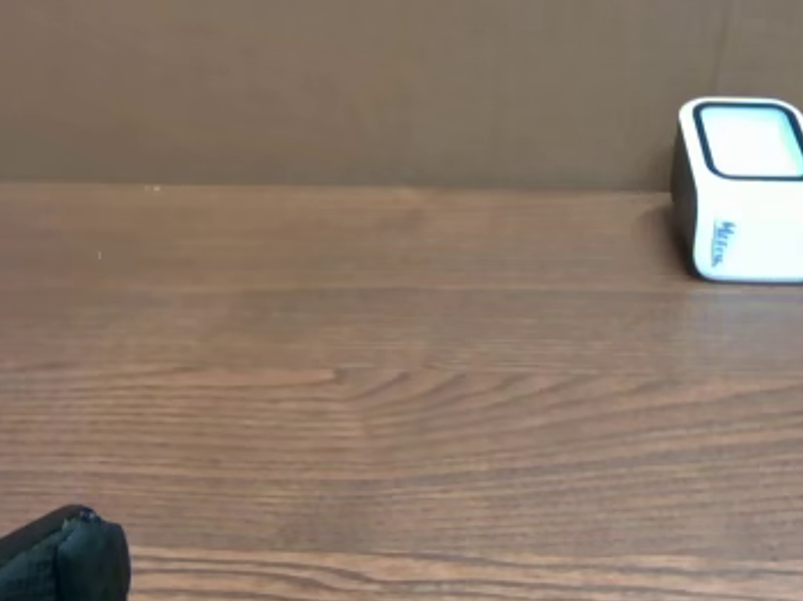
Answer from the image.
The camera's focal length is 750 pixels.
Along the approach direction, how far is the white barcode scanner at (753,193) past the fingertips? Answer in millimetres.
379 millimetres
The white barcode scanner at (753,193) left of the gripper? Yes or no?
No
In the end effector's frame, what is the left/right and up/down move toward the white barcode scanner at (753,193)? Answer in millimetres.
Right: 181 millimetres, down: 83 millimetres
